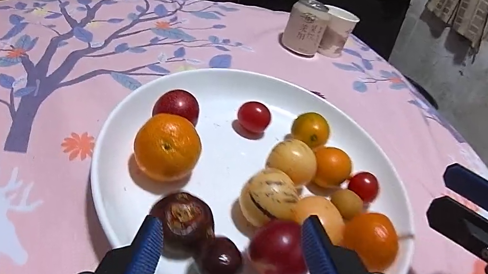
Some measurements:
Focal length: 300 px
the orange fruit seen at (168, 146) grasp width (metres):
0.046
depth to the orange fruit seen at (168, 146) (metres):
0.194
